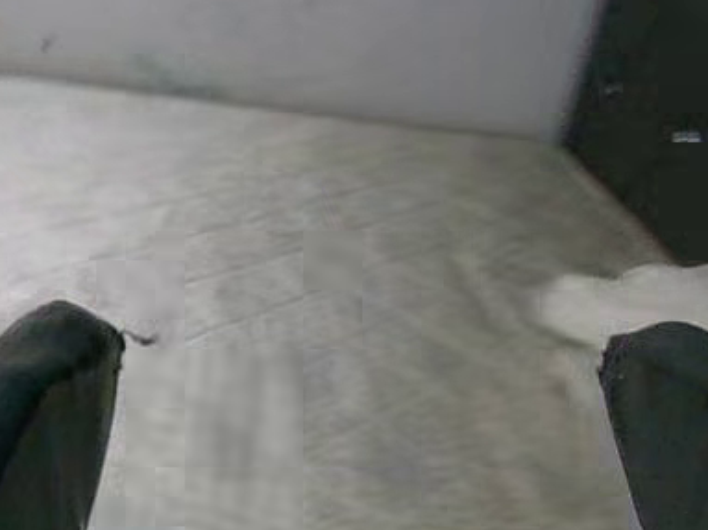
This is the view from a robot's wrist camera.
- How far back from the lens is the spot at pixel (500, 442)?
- 712 mm
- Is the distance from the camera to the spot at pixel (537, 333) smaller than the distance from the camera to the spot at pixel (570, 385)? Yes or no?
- no
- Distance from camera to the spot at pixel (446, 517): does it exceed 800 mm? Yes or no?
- no
